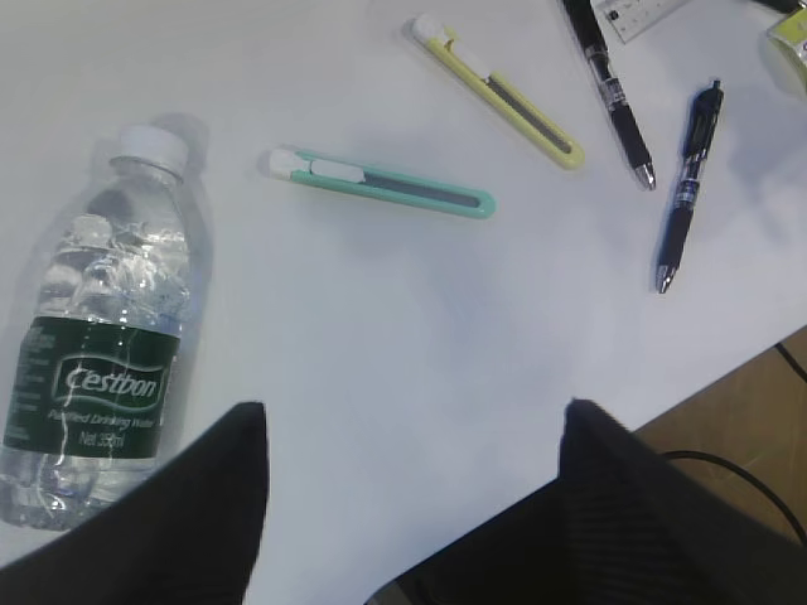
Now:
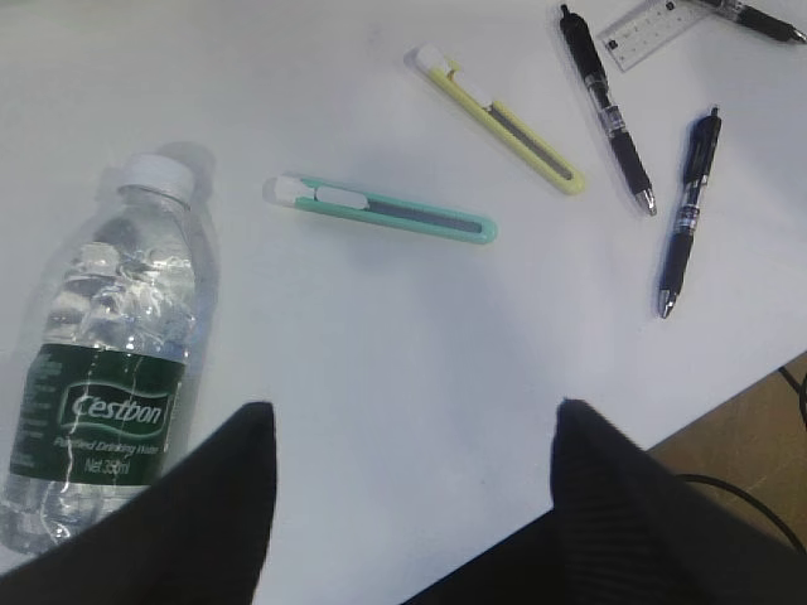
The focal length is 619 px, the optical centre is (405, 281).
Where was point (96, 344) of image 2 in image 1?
[89, 317]
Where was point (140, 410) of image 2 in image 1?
[135, 383]
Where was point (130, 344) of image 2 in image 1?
[123, 317]
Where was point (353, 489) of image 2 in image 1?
[350, 463]
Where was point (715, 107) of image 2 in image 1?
[717, 80]
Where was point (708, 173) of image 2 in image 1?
[708, 147]
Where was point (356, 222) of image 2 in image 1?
[351, 195]
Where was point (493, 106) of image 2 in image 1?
[492, 77]
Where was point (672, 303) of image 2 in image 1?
[670, 278]
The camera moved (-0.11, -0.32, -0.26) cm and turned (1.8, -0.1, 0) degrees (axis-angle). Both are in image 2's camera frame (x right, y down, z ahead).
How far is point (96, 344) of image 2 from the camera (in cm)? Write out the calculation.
Same point in image 1: (89, 317)
Lens distortion: small
With the camera's turn undone = (89, 317) rotated by (-1.8, 0.1, 0) degrees = (90, 337)
Disparity in y = 337 − 344 = -7 px, too small to triangulate
Depth ≈ 26.1 cm
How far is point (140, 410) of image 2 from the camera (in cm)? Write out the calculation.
Same point in image 1: (135, 383)
Lens distortion: small
With the camera's turn undone = (135, 383) rotated by (-1.8, 0.1, 0) degrees = (135, 403)
Disparity in y = 403 − 410 = -7 px, too small to triangulate
Depth ≈ 26.4 cm
